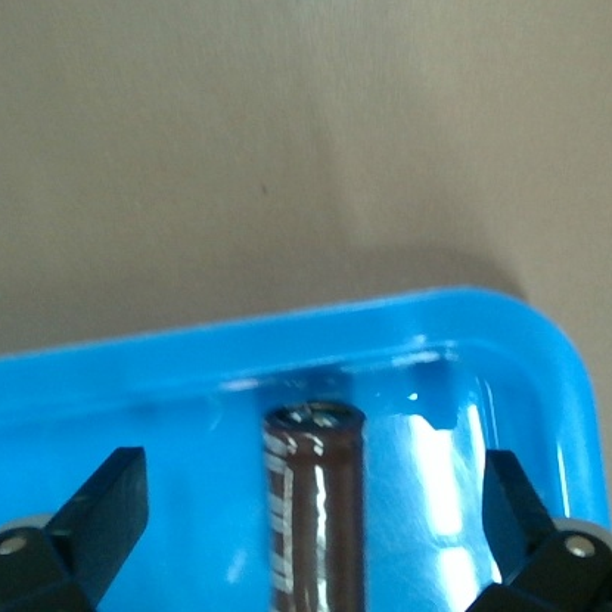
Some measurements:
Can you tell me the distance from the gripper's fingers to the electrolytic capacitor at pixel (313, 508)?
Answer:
About 0.5 in.
